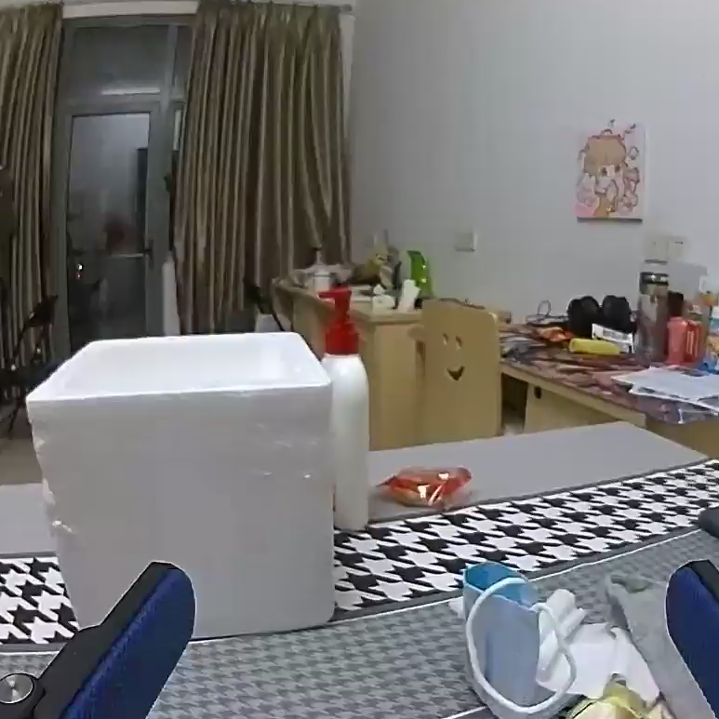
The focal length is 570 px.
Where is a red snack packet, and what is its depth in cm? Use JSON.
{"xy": [424, 485], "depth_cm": 52.2}
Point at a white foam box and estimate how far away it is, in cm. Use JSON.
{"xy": [187, 477], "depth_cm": 28.6}
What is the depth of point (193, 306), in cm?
352.8
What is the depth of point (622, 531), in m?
0.483
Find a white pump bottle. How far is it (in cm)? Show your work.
Position in the image: (348, 429)
Edge pixels: (338, 288), (357, 529)
Size in pixels = sqrt((357 - 338)^2 + (529 - 288)^2) = 242 px
True size ≈ 19.8 cm
Depth = focal length * true size / size in pixels = 570 * 19.8 / 242 = 46.6 cm
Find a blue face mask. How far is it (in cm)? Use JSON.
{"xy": [507, 644], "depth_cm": 23.8}
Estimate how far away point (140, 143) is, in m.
3.273
